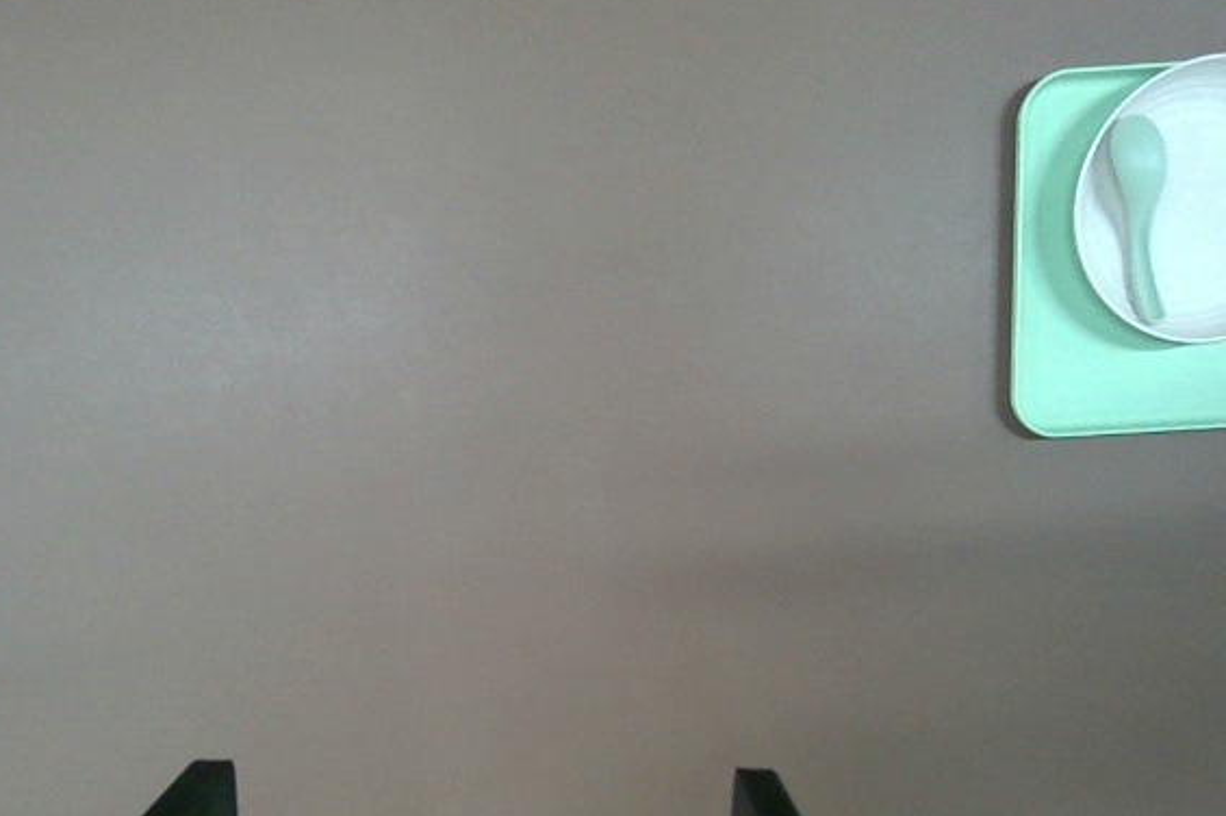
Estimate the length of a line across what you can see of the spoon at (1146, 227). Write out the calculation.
Real span ≈ 14.7 cm
Endpoints: (1133, 115), (1158, 319)
Span in the image = √((1158 - 1133)² + (319 - 115)²) = 206 px
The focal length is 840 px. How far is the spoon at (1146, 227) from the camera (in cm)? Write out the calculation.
Depth = focal length · real span / span in the image = 840 · 14.7 / 206 = 59.9 cm
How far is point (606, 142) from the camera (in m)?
0.620
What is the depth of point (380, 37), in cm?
60.9
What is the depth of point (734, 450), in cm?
65.2
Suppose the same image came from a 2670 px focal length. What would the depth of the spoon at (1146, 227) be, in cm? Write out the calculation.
Depth = focal length · real span / span in the image = 2670 · 14.7 / 206 = 190.5 cm
